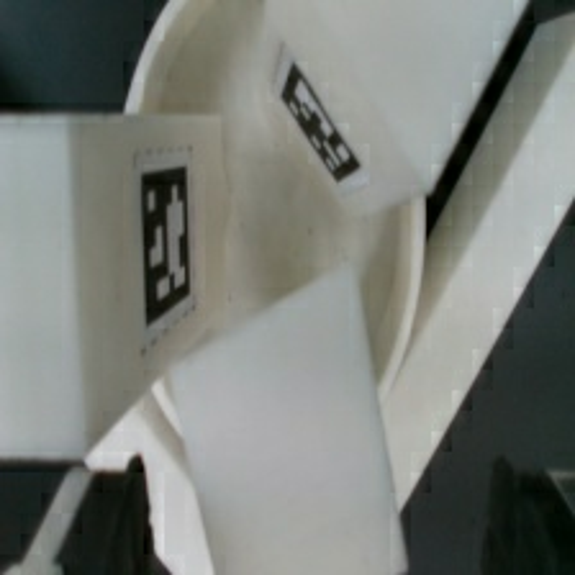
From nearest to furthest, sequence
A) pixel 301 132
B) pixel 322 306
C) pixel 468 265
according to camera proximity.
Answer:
pixel 322 306 → pixel 301 132 → pixel 468 265

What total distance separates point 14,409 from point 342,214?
10.9 cm

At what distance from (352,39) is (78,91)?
127 mm

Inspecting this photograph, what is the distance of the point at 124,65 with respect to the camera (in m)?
0.153

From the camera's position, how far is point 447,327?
136mm

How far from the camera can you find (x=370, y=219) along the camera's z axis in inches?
6.02

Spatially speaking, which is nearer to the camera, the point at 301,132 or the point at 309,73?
the point at 309,73

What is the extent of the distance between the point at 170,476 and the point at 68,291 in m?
0.077

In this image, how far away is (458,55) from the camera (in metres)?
0.067

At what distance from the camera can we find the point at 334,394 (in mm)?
73

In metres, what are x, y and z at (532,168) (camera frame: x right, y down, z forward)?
(0.077, -0.021, 0.130)

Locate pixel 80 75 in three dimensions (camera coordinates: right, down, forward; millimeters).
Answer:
(-79, -44, 154)

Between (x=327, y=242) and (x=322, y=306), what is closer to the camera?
(x=322, y=306)

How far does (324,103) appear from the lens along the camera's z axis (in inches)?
3.37

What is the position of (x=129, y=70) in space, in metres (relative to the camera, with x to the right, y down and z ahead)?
(-0.061, -0.045, 0.154)

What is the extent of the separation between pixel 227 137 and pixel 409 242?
7.0cm

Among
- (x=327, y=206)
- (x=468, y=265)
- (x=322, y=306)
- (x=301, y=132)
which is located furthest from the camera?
(x=327, y=206)

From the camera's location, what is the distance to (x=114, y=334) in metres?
0.083

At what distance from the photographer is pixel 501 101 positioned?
0.152 m

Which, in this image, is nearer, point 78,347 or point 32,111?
point 78,347

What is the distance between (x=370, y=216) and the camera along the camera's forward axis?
0.153 meters

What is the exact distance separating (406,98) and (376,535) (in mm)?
45
